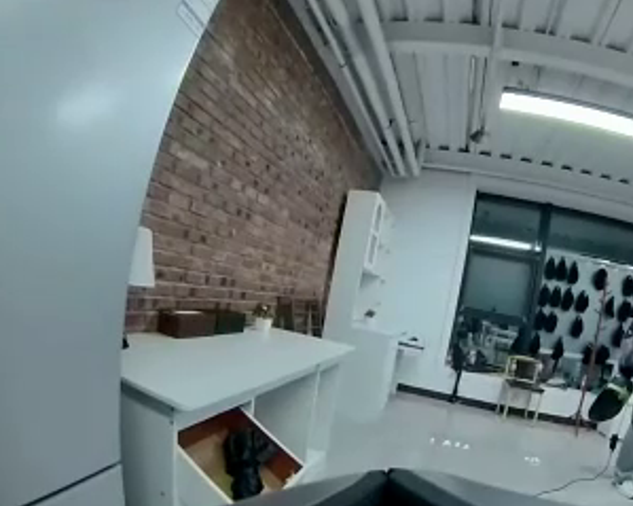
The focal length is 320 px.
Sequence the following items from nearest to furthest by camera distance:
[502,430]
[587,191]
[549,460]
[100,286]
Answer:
[100,286]
[549,460]
[502,430]
[587,191]

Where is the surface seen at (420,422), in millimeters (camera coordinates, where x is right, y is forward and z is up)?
(865, 2396, -1469)

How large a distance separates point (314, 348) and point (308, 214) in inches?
42.83

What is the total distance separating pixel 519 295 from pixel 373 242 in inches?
79.61

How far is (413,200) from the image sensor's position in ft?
12.054

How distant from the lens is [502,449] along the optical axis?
1896 mm

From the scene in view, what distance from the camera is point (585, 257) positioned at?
3046mm

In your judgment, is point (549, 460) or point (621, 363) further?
point (549, 460)

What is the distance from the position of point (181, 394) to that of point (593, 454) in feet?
10.526

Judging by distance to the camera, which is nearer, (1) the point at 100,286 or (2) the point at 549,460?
(1) the point at 100,286

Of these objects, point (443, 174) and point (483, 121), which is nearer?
point (483, 121)

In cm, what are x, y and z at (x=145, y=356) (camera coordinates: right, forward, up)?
(-50.4, 86.8, -27.8)

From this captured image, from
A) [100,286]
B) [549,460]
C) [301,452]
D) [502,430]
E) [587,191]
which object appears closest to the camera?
[100,286]

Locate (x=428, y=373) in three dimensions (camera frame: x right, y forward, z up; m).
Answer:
(1.229, 3.215, -1.341)

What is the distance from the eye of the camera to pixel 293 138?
1.961m

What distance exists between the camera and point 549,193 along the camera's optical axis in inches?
123.90

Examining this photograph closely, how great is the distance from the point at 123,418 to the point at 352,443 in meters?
1.684

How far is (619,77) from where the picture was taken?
135.1 cm

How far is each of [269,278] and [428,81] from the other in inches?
82.22

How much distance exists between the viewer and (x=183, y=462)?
0.618m

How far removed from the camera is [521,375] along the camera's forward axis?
2925 millimetres

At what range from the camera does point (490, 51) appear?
1.728m

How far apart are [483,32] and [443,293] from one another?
2.533m
